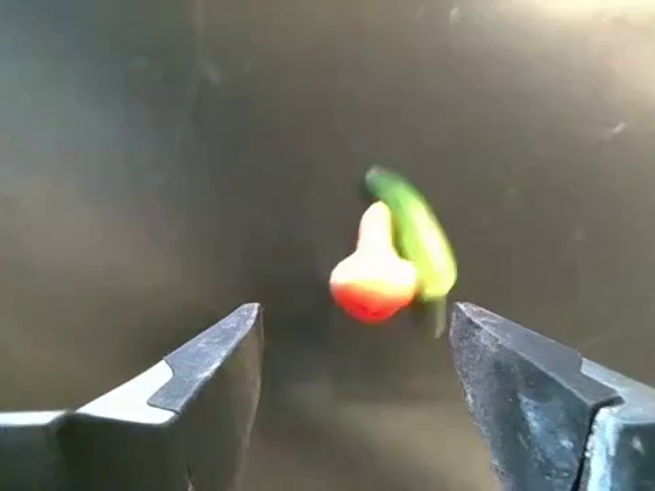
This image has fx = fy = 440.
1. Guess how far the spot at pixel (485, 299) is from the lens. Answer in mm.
176 mm
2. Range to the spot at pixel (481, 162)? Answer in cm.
18.4 cm
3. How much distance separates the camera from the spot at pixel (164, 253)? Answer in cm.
16.0 cm
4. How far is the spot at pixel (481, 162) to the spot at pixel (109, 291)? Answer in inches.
6.0 in
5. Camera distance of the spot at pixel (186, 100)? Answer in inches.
6.6 in
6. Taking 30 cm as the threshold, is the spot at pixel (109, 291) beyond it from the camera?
No
